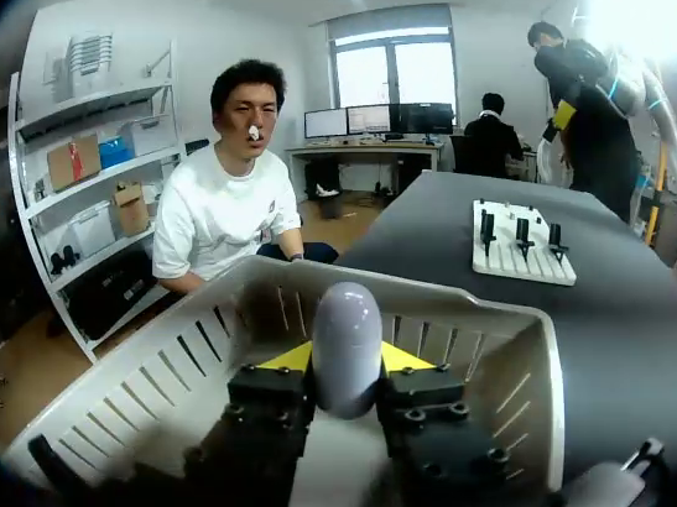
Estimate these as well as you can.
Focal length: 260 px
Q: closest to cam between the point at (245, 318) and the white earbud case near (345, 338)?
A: white earbud case near (345, 338)
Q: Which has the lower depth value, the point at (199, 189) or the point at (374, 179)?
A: point at (199, 189)
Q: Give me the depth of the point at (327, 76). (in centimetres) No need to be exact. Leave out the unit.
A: 288
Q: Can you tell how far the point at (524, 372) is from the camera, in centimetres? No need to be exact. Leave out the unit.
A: 12
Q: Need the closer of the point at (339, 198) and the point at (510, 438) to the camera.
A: point at (510, 438)
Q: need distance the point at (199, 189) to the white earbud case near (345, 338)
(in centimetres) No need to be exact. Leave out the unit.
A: 54
